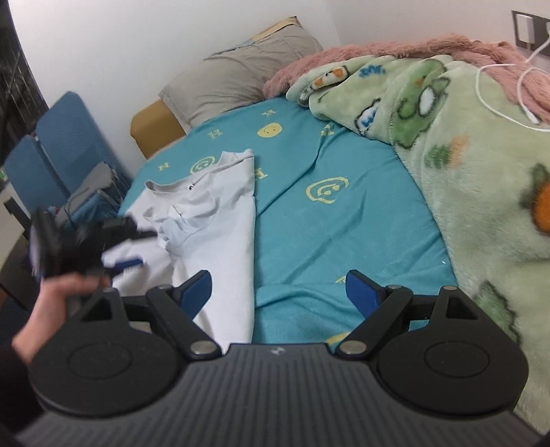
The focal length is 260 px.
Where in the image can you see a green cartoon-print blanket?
(474, 165)

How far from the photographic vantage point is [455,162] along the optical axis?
0.222m

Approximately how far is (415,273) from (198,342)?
24.8cm

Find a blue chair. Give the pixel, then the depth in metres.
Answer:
[65, 144], 0.948 metres

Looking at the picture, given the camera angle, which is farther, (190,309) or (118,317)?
(190,309)

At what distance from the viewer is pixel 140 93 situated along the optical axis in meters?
0.981

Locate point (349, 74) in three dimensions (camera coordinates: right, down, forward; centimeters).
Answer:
(17.2, -34.0, 54.4)

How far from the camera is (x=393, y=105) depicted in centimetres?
38.4

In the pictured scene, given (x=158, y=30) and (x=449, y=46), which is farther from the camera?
(x=158, y=30)

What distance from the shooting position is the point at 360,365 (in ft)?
0.160

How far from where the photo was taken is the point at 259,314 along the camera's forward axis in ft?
0.843

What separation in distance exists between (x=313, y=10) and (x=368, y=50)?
0.629m

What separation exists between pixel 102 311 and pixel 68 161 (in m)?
1.431

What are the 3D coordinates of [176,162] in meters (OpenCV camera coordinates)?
(-0.321, -0.158, 0.743)

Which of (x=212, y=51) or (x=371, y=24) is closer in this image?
(x=371, y=24)

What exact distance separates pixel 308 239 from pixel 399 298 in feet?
0.857

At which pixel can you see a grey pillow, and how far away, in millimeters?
(241, 76), 864 millimeters

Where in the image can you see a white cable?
(529, 115)

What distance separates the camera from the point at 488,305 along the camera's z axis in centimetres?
15.7

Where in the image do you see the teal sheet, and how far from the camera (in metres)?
(330, 220), 0.360 metres

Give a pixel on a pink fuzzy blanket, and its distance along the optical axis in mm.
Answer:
(378, 52), 511 mm

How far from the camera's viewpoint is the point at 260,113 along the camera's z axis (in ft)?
2.589

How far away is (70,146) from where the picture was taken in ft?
3.155
